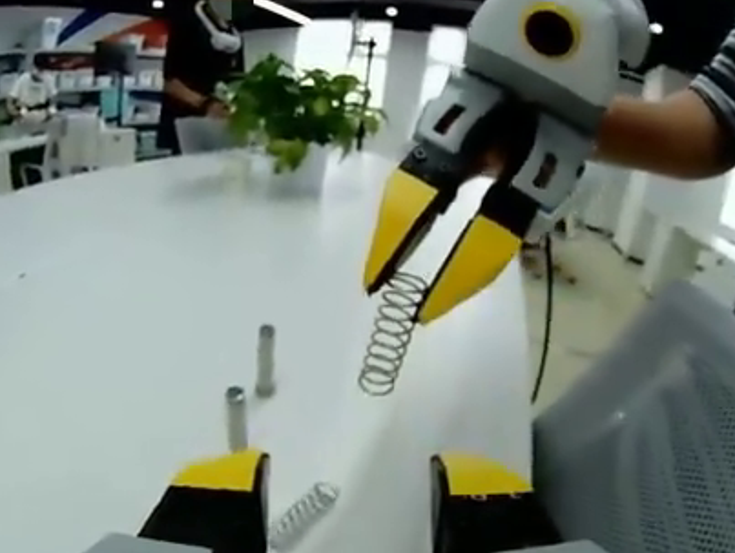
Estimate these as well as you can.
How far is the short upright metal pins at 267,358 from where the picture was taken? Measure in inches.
Approx. 10.6 inches

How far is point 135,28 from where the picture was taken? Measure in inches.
Approx. 141.9 inches

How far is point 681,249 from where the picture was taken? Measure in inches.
Approx. 100.6 inches

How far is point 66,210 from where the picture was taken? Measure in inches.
Approx. 24.0 inches

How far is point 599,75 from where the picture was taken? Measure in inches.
Approx. 5.3 inches

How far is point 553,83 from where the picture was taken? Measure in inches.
Approx. 5.8 inches

